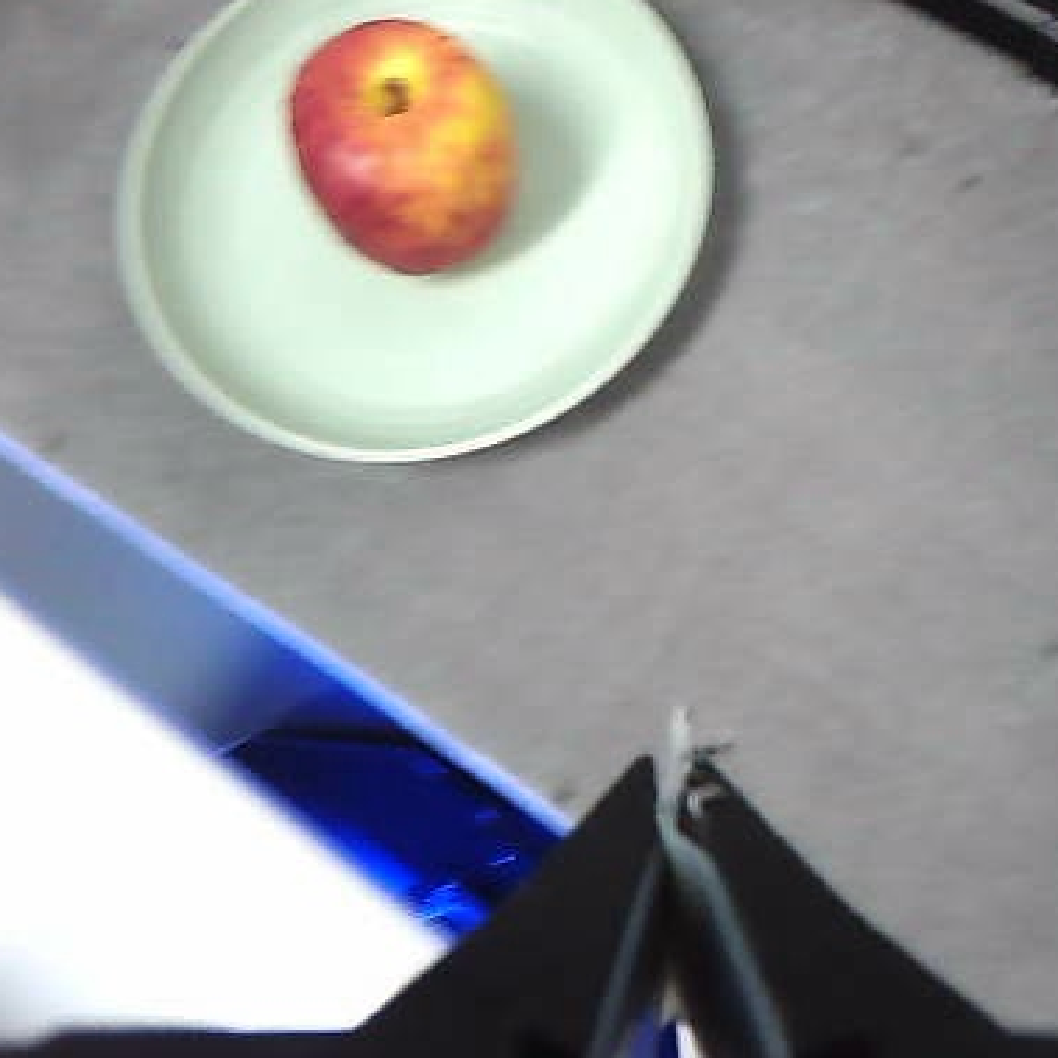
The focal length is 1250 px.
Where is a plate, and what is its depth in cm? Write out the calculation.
Location: (417, 369)
Endpoints: (121, 192), (707, 192)
Size in the image = 707 − 121 = 586 px
Actual size ≈ 20.1 cm
Depth = focal length × actual size / size in the image = 1250 × 20.1 / 586 = 42.9 cm
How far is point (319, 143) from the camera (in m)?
0.39
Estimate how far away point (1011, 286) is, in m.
0.43
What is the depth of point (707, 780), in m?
0.12
